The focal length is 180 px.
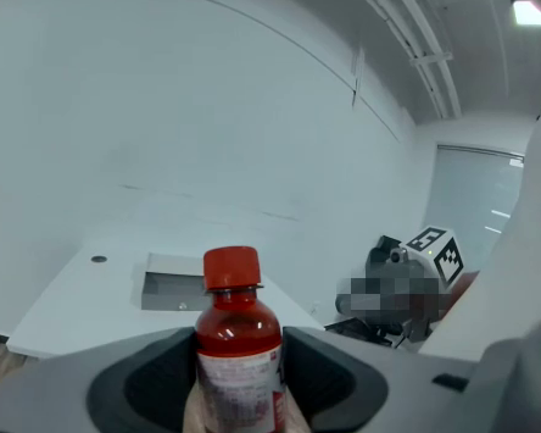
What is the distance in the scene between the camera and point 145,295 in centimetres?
35.4

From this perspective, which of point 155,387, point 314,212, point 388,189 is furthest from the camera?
point 388,189

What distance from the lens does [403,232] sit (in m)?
2.050

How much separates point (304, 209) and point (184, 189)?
0.679 meters

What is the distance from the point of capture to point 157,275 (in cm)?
45.6

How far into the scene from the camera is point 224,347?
6.5 cm

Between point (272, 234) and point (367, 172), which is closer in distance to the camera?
point (272, 234)

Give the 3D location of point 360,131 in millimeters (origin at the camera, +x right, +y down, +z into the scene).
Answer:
(655, -621, 1265)

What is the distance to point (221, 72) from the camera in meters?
0.714

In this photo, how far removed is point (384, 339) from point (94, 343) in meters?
2.077

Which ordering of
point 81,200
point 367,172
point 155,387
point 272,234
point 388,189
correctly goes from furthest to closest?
point 388,189
point 367,172
point 272,234
point 81,200
point 155,387

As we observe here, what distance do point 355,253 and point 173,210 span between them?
4.741 ft

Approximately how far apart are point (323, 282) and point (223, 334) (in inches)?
57.48

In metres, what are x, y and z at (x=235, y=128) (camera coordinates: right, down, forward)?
(-0.147, -0.403, 0.799)

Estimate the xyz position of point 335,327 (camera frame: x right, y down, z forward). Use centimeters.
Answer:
(73.5, 115.6, 173.7)

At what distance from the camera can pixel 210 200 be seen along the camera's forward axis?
79.3 centimetres

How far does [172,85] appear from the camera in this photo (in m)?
0.617

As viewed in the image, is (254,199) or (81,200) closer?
(81,200)

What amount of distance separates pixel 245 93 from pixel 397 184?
5.510 feet

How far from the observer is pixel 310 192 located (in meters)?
1.104

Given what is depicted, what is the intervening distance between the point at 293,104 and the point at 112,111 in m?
0.847

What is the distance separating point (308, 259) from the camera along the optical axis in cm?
122.5

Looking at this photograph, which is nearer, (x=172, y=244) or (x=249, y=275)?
(x=249, y=275)
